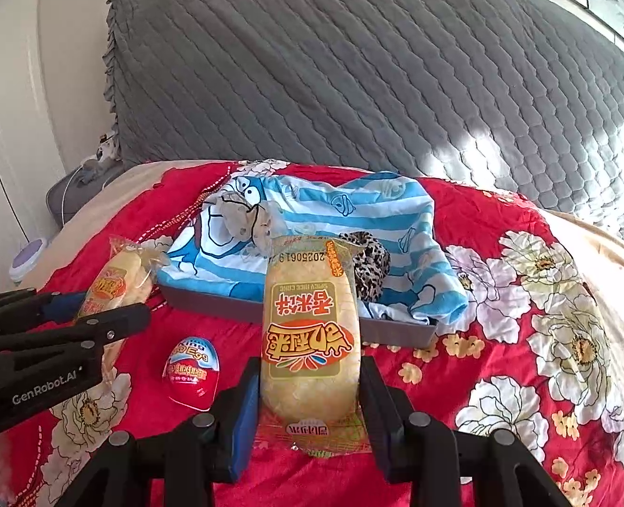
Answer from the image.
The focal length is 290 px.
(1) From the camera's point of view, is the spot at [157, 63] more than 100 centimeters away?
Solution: No.
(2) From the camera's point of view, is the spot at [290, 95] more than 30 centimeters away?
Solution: Yes.
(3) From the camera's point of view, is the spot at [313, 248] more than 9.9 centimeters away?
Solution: Yes.
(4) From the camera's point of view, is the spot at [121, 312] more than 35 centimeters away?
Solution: No.
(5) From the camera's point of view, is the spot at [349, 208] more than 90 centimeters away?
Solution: No.
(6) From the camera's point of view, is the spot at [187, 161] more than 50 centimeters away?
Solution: Yes.
